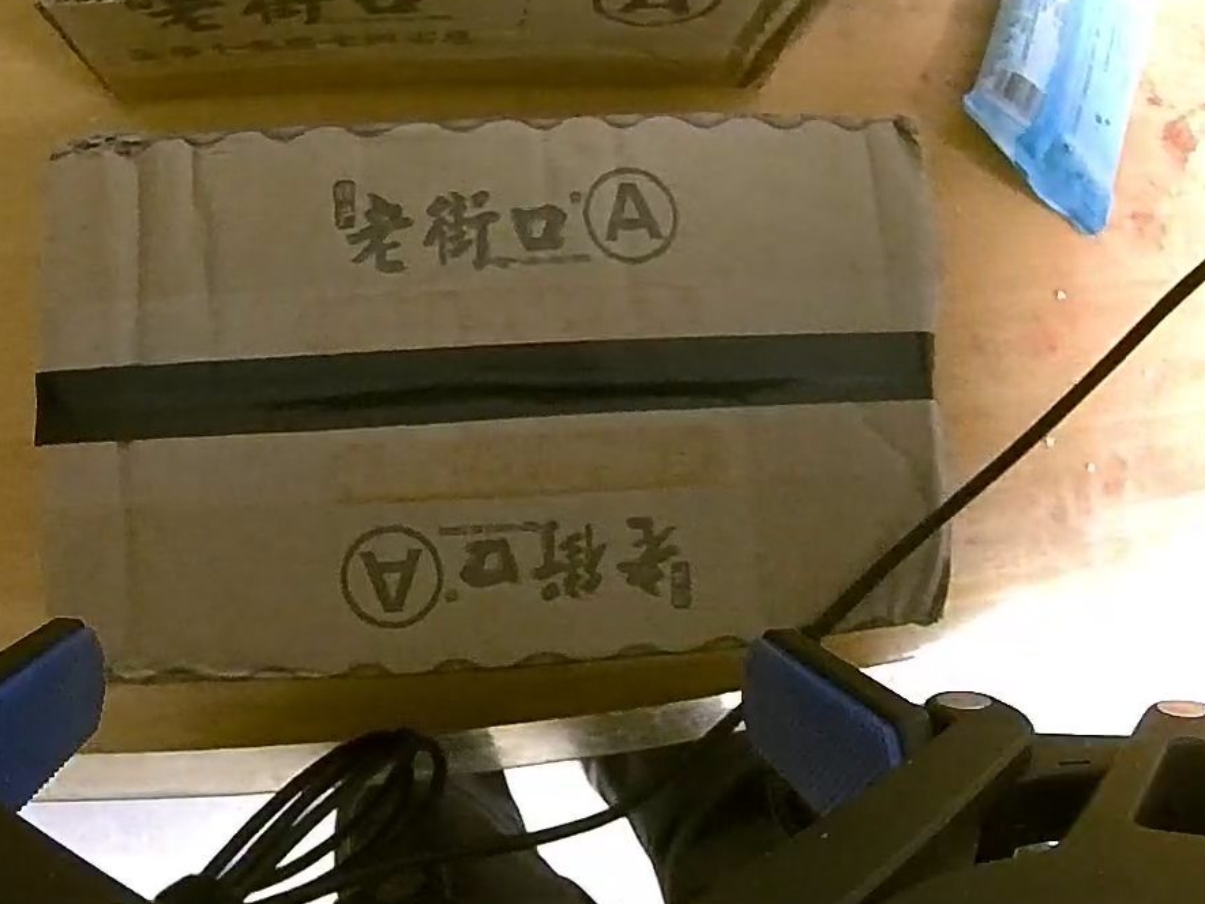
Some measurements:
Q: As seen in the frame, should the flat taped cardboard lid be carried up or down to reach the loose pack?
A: up
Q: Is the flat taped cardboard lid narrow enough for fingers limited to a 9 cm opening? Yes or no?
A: no
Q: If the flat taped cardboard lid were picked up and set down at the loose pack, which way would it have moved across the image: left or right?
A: right
